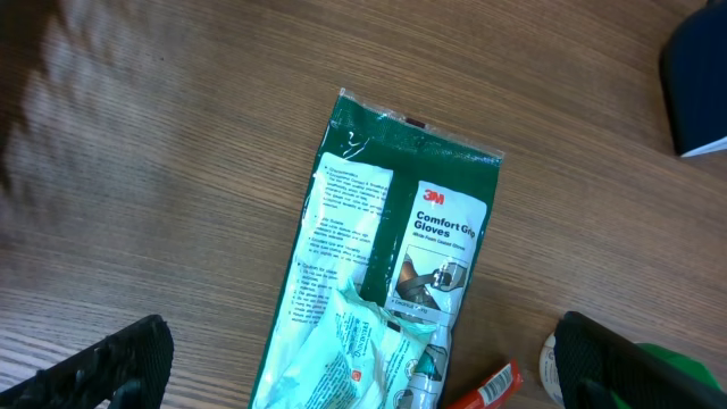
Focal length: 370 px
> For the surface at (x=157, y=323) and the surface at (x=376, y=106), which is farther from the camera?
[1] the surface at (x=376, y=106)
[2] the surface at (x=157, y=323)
1
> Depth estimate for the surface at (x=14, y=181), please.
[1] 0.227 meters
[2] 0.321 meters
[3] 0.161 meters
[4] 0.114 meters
1
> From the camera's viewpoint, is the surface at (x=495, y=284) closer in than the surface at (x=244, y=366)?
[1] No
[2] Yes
1
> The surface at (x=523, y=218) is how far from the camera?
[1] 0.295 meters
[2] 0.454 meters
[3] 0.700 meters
1
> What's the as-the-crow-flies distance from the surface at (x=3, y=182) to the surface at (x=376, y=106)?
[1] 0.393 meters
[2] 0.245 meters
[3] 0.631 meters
2
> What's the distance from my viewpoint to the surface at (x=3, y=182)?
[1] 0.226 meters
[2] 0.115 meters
1
